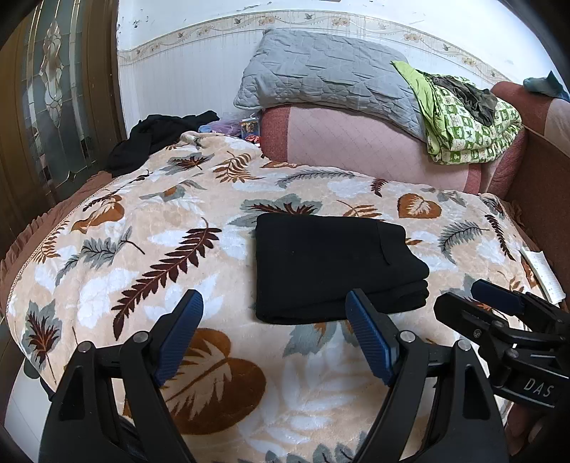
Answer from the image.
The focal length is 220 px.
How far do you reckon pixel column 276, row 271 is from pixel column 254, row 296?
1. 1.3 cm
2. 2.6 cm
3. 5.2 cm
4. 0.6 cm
3
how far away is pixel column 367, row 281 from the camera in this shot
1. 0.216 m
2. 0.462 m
1
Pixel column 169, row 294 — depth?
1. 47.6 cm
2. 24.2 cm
2
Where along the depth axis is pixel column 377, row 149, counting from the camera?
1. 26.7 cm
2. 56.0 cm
2
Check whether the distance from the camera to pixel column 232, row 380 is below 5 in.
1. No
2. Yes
1
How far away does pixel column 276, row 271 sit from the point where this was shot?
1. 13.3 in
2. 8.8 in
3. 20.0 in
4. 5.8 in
2
